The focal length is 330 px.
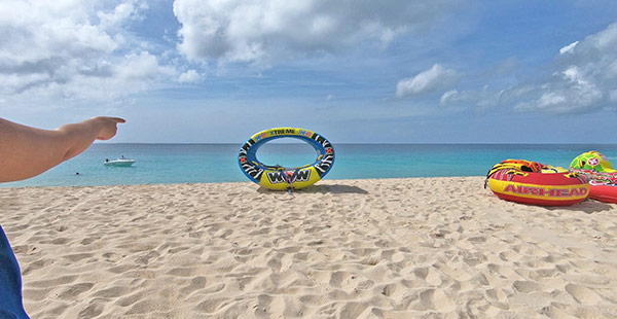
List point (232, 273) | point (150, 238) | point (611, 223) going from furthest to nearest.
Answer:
point (611, 223), point (150, 238), point (232, 273)

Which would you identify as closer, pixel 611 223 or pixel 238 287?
pixel 238 287

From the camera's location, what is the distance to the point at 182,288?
2424mm

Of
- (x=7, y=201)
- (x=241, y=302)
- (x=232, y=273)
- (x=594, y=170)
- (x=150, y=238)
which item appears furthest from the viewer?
(x=594, y=170)

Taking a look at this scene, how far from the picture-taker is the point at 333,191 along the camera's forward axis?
258 inches

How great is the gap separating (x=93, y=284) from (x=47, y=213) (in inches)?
118

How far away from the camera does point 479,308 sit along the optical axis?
223 centimetres

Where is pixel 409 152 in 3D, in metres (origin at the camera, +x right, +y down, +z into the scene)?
(15.25, -1.01, 49.25)

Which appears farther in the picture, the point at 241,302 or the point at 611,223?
the point at 611,223

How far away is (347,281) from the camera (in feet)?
8.46

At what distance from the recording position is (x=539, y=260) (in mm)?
3033

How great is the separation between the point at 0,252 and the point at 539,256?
3.84 m

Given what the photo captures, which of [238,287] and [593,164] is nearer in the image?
[238,287]

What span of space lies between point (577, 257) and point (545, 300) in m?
1.20

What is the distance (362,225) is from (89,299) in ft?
9.45

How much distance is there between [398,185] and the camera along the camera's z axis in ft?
25.4

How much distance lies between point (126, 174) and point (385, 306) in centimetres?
1867

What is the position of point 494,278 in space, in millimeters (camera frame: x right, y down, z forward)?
(1512, 968, 2666)

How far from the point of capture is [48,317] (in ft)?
6.68

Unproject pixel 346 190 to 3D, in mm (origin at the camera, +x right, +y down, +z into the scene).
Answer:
(769, 643, 6707)

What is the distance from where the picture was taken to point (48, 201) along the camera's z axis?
5480 millimetres

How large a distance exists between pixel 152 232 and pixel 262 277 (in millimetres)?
1847

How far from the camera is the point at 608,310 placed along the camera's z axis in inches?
87.5
